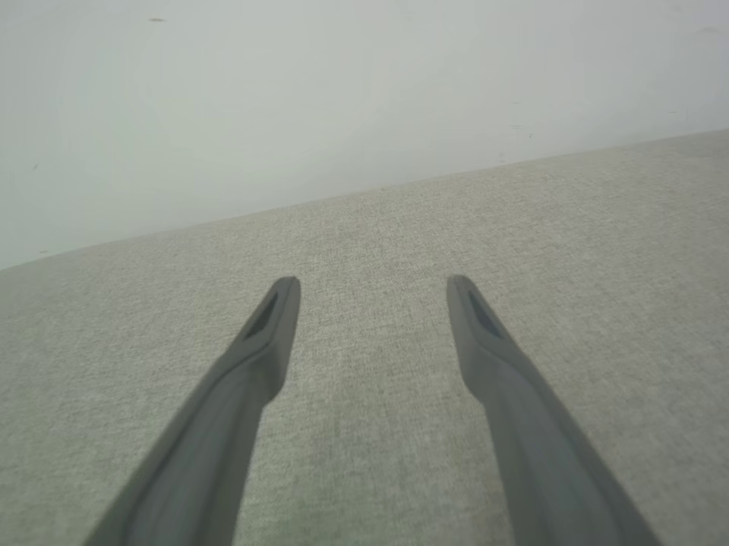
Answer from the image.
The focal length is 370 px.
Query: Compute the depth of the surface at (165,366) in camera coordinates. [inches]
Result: 7.2 inches
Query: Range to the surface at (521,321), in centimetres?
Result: 16.3 centimetres
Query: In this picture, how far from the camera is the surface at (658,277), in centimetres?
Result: 16.9 centimetres
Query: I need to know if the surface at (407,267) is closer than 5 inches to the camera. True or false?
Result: false
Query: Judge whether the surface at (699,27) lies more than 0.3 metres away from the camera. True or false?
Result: true
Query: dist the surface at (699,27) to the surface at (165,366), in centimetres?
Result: 66.9 centimetres
